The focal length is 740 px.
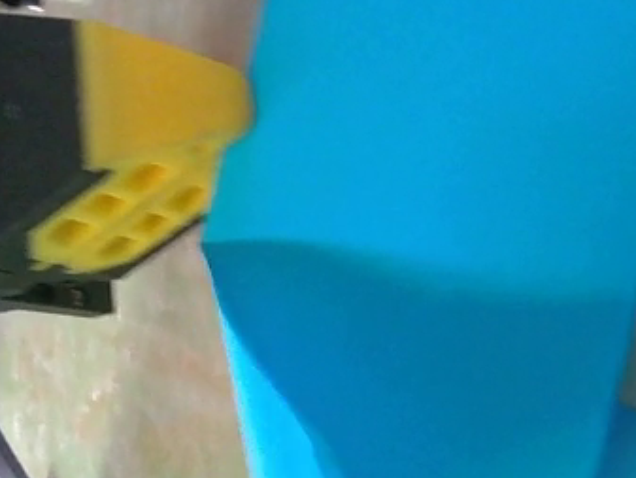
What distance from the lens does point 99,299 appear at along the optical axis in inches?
8.96

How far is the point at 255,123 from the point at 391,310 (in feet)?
0.188

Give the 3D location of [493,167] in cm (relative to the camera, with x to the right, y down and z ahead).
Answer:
(3.3, -1.3, 13.7)

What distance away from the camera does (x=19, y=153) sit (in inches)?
6.35

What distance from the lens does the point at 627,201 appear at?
0.400 ft

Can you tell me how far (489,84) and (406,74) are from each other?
2.0cm

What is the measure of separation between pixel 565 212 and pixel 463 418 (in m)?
0.042

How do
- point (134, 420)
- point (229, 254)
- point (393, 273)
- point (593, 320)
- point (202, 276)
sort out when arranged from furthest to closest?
1. point (134, 420)
2. point (202, 276)
3. point (229, 254)
4. point (393, 273)
5. point (593, 320)

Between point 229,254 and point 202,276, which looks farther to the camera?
point 202,276

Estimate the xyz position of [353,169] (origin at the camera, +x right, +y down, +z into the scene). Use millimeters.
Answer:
(8, -15, 157)

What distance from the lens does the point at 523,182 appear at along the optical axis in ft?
0.437

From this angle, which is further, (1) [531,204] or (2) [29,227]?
(2) [29,227]

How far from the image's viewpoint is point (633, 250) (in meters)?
0.121

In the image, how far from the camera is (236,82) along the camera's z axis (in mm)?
172

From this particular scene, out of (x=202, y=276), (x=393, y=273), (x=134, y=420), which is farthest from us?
(x=134, y=420)

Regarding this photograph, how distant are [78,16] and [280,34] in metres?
0.256

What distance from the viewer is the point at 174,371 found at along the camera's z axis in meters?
0.292

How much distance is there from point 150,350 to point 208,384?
0.057 m

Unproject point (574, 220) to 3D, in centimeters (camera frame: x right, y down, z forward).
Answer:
(4.4, -0.3, 12.7)

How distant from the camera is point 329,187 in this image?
16.0cm

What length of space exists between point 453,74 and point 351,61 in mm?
27

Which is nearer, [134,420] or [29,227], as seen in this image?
[29,227]

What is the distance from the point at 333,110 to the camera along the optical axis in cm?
16.3
